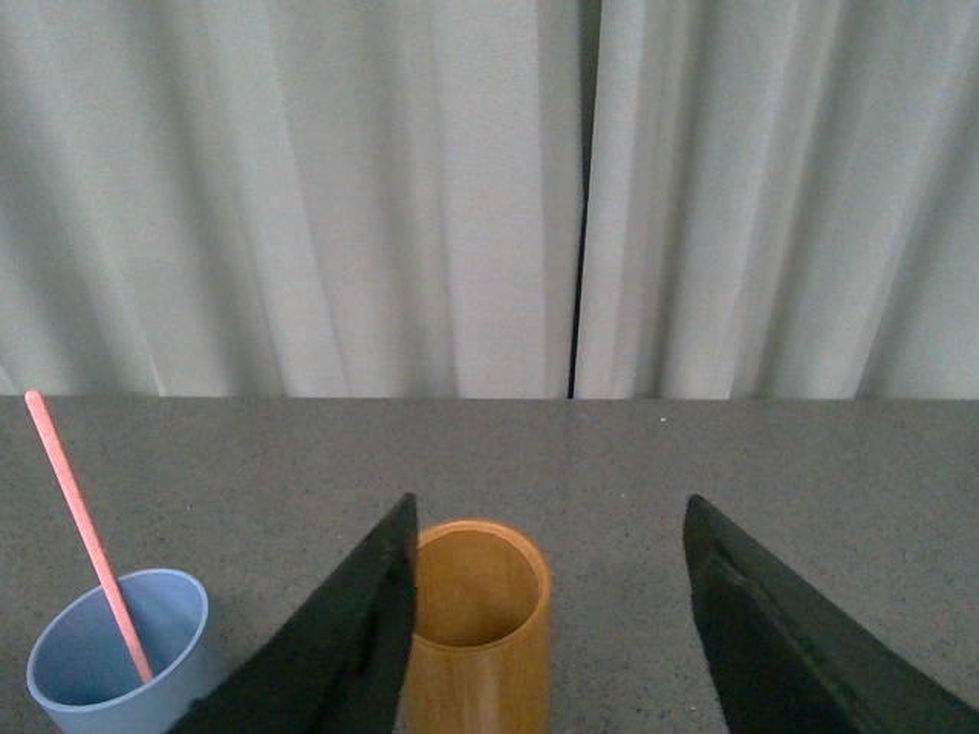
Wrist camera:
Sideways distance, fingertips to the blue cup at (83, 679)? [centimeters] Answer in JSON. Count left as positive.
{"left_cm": 21.8}
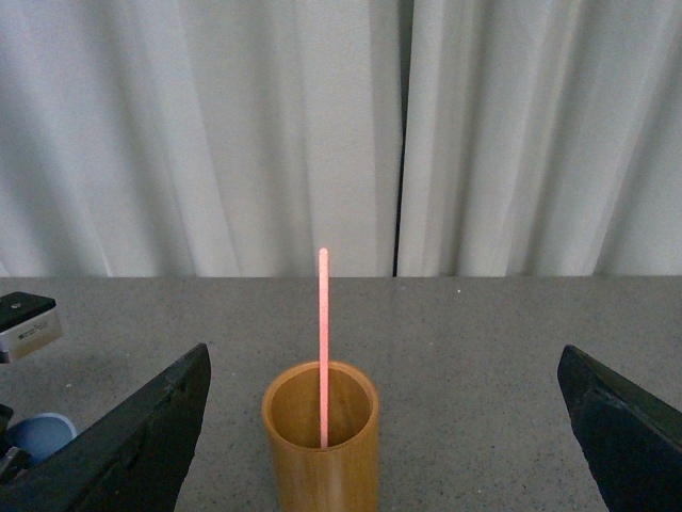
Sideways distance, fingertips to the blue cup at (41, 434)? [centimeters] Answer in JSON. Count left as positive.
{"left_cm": 23.2}
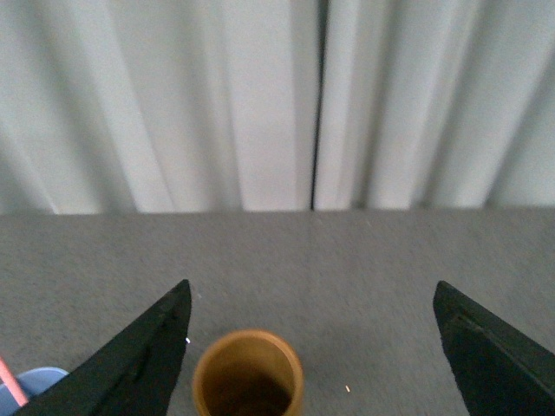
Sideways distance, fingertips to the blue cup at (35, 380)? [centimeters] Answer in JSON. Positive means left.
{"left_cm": 20.7}
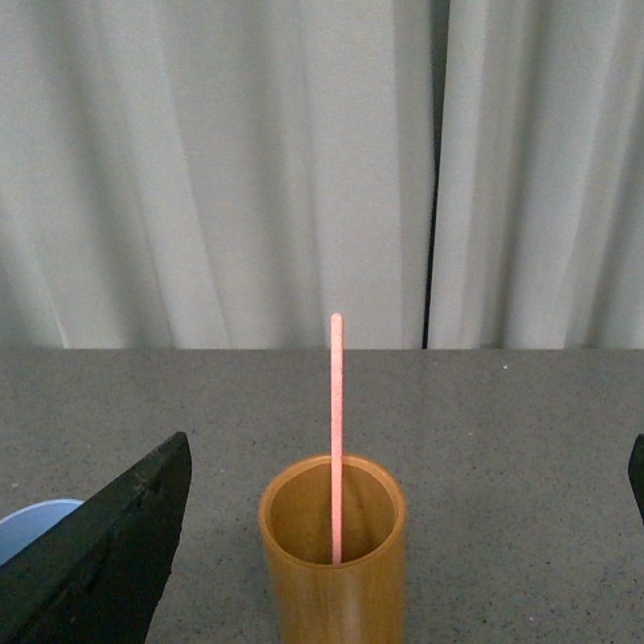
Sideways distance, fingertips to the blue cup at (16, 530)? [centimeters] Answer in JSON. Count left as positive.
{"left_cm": 21.4}
